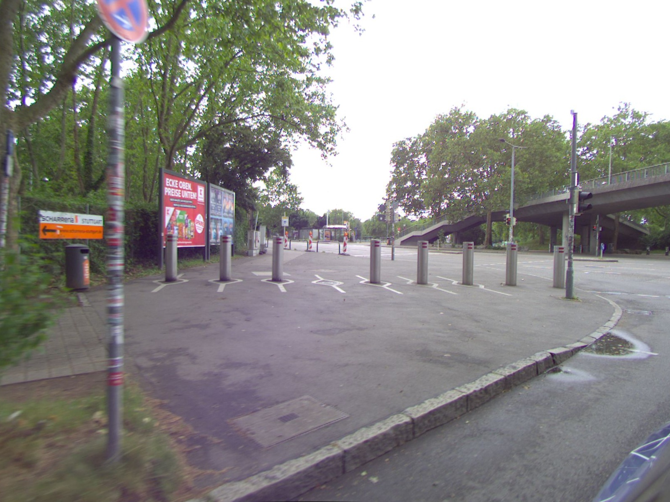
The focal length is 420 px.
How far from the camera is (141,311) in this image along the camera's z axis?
7.14 m

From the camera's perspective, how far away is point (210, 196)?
18.5 meters

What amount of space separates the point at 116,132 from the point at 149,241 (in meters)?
14.6

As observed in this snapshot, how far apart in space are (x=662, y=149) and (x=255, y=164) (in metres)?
42.7

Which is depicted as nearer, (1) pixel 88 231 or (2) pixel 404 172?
(1) pixel 88 231

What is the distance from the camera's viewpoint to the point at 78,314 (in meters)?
6.75

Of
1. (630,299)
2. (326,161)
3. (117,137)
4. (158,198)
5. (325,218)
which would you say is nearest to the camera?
(117,137)

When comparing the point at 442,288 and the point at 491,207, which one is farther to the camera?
the point at 491,207

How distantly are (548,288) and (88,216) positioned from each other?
13.9 m

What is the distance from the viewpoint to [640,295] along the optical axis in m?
12.1

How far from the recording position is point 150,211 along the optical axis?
15324 millimetres

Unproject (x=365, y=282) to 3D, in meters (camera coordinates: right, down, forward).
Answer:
(0.89, 0.89, 12.32)

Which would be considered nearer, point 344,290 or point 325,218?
point 344,290

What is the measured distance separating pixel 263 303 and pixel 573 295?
818 cm

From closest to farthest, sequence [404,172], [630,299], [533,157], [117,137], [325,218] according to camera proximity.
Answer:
[117,137], [630,299], [533,157], [404,172], [325,218]

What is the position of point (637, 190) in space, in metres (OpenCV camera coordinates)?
(25.25, -4.87, 36.40)

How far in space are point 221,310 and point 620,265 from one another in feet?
74.7

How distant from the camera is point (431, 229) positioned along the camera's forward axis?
5661 cm

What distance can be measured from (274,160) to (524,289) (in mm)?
18806

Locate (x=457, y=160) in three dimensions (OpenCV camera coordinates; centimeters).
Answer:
(1512, -1087, 5261)

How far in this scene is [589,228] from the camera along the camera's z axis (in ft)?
177

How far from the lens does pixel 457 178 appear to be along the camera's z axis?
52.9m

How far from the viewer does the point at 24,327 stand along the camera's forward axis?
19.1ft
